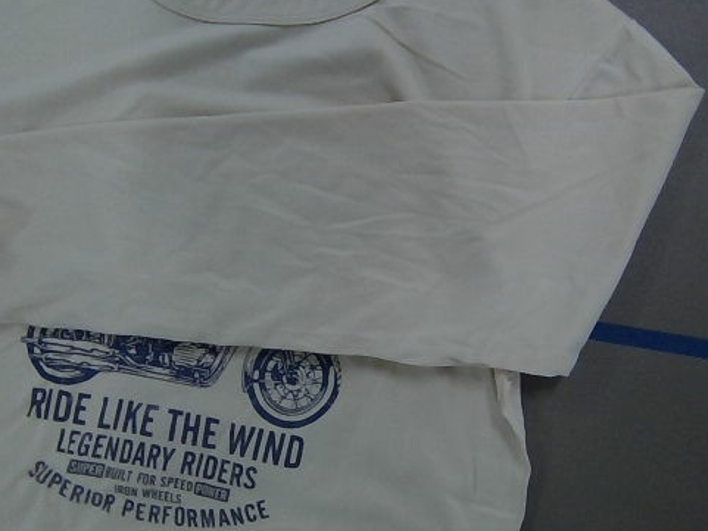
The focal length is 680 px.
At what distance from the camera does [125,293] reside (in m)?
0.373

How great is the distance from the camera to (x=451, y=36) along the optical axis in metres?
0.373

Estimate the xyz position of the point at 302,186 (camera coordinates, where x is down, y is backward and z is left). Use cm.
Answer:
(-4.3, -37.0, 2.8)

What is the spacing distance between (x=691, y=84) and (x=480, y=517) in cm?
25.1

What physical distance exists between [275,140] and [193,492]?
19.3 cm

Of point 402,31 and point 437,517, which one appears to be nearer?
point 437,517

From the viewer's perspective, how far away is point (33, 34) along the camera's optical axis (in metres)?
0.398

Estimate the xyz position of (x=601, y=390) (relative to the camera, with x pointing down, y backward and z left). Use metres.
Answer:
(0.065, -0.346, -0.128)

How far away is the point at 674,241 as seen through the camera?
13.79 inches

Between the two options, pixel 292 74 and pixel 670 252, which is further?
pixel 292 74

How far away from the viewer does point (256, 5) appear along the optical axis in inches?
15.17

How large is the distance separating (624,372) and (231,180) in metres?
0.232

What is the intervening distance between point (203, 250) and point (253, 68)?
0.104m

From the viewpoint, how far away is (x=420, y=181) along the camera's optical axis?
36.4cm

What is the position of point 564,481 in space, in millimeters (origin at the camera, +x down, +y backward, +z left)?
(111, -343, -108)

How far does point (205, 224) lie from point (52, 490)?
0.166m

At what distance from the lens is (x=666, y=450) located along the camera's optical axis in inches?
13.35

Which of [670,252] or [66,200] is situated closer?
[670,252]

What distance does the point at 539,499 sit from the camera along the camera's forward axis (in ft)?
1.125

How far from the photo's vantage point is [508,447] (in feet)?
1.132

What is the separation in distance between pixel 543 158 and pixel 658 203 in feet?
0.211
